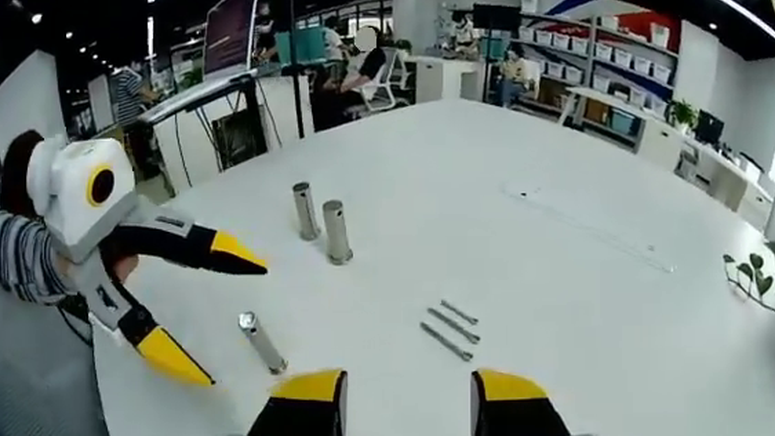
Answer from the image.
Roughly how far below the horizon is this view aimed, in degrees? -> 34°.
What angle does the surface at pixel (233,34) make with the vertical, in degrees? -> 13°.
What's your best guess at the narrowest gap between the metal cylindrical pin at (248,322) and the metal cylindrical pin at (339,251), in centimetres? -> 11.7 cm.
